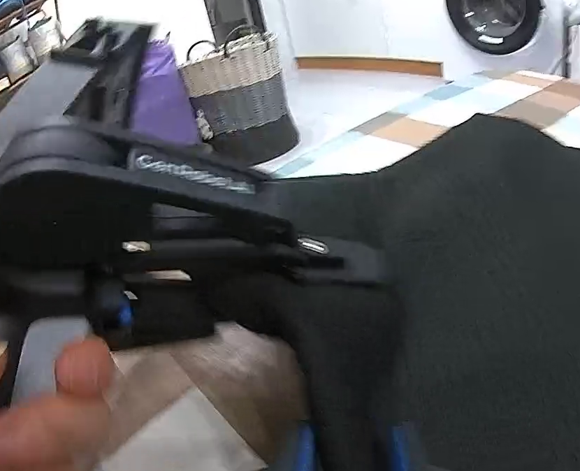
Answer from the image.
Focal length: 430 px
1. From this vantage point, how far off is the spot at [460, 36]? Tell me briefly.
It's 190 centimeters away.
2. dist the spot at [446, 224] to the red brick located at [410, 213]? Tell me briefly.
I can't see the red brick here.
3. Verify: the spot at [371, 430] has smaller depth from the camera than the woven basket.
yes
